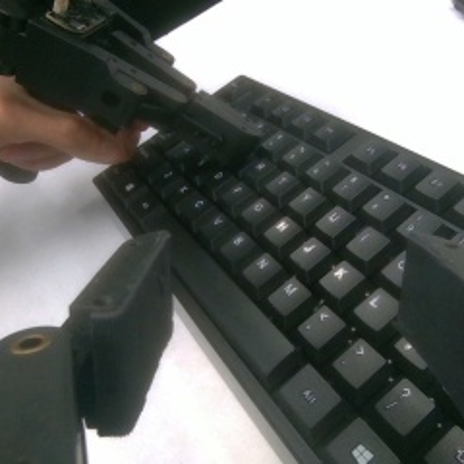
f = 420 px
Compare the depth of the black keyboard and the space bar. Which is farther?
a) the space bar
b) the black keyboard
b
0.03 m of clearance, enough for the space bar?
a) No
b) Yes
b
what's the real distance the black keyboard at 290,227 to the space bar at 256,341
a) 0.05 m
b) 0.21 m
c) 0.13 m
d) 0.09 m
a
